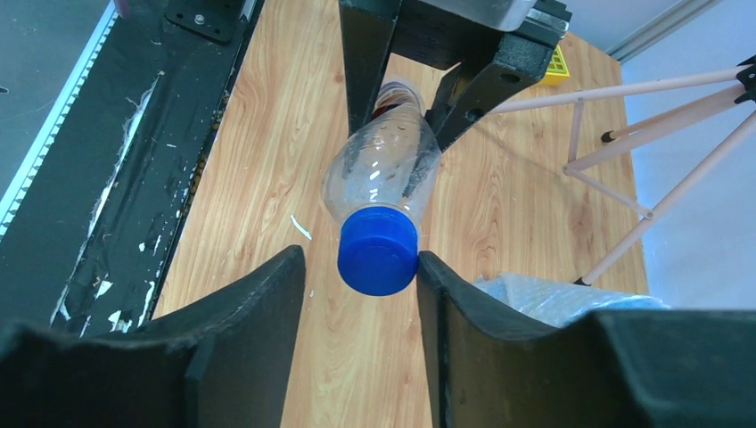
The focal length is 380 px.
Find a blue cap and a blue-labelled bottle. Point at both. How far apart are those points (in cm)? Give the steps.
Blue cap: at (376, 262), depth ≈ 13.6 cm
Blue-labelled bottle: at (379, 180), depth ≈ 15.7 cm
Difference across the image ≈ 3.1 cm
Depth difference = 15.7 − 13.6 = 2.1 cm
Distance = √(difference across the image² + depth difference²) = √(3.1² + 2.1²) = 3.7 cm
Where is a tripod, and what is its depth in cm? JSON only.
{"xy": [676, 119], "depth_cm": 45.2}
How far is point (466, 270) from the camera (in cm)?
49.0
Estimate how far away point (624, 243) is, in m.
0.49
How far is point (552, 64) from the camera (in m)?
0.65
